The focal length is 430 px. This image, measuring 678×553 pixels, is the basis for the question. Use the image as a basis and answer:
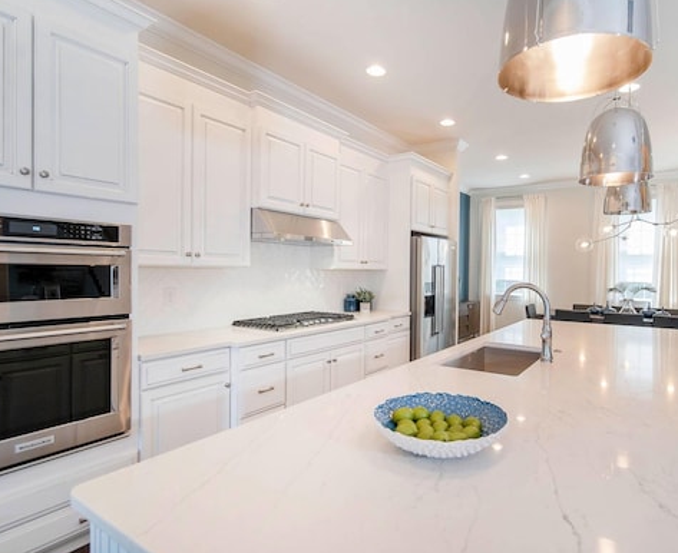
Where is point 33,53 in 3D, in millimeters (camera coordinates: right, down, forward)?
(-1191, -873, 1735)

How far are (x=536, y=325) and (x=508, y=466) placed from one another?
2.56 m

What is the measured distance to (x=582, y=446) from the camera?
1.07 m

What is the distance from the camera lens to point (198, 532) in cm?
72

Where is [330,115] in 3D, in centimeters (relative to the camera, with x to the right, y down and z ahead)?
(-7, -150, 402)

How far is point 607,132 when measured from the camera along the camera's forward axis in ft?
6.42

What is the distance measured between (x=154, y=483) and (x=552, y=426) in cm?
103

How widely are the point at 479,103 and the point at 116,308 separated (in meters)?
3.31

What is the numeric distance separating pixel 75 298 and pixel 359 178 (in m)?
2.68

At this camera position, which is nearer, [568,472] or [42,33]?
[568,472]

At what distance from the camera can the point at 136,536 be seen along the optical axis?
71cm

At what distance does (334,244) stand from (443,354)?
1.71 m

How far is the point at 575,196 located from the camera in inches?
272

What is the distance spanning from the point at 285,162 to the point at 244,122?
16.2 inches

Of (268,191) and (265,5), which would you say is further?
(268,191)

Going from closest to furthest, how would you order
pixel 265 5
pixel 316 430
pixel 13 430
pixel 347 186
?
1. pixel 316 430
2. pixel 13 430
3. pixel 265 5
4. pixel 347 186

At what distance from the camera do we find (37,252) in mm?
1761

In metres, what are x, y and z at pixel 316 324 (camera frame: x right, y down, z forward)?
(-0.16, 0.35, 3.20)

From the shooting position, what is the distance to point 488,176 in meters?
6.84

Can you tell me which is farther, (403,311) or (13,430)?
(403,311)

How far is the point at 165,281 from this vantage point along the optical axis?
9.02 ft

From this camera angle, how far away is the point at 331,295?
4.16 metres

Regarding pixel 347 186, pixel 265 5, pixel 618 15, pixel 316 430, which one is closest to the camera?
pixel 618 15
